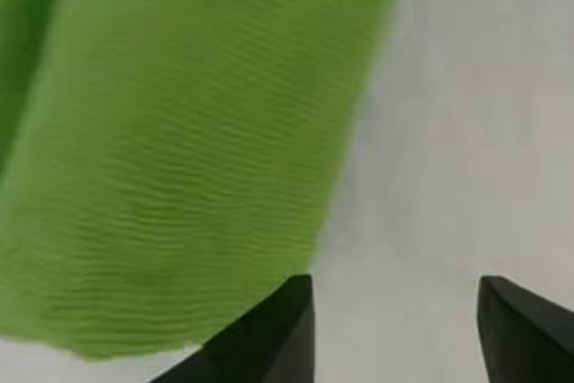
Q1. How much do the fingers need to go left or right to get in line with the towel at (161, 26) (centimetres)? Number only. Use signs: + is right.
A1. -5.3

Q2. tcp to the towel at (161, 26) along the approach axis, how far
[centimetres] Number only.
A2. 3.2

